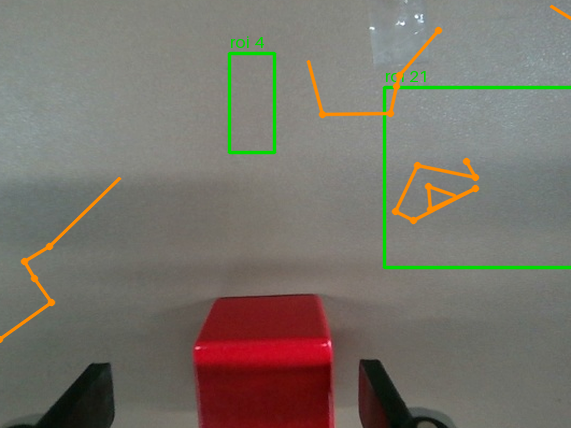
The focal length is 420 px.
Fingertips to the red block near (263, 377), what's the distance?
~1.9 cm.
